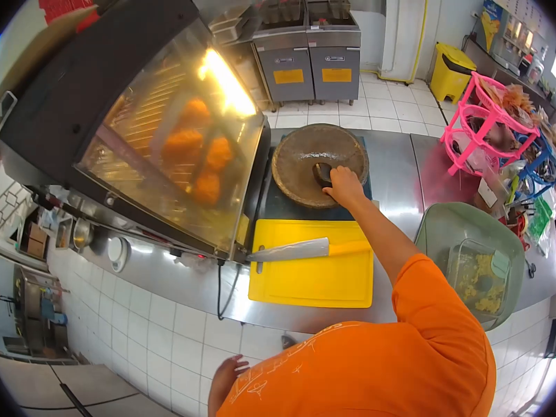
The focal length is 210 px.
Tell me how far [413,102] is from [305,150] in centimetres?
198.0

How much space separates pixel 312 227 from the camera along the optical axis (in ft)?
1.99

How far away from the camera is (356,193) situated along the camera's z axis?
48.6cm

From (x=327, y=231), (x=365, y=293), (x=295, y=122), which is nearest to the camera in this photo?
(x=365, y=293)

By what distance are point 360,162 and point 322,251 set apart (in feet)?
0.94

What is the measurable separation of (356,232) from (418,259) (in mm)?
268

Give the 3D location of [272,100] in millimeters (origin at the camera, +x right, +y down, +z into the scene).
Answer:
(-51, -1020, 1827)

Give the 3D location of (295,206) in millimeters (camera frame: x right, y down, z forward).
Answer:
(55, -6, 675)

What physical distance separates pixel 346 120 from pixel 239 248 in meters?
1.70

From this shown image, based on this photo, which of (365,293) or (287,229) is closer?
(365,293)

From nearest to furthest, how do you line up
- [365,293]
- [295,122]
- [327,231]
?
1. [365,293]
2. [327,231]
3. [295,122]

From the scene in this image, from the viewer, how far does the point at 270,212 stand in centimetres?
68.5

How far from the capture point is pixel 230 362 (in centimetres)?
44.1

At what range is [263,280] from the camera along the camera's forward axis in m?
0.59

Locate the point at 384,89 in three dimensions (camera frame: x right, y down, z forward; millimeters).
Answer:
(1162, -1294, 1853)

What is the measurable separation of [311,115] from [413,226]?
5.429ft

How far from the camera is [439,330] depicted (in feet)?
0.54

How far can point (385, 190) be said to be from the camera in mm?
620

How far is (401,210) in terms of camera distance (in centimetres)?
57.5

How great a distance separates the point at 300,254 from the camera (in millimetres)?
581

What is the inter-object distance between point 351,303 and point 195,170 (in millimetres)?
502

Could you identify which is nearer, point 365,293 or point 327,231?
point 365,293

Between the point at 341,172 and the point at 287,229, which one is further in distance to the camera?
the point at 287,229
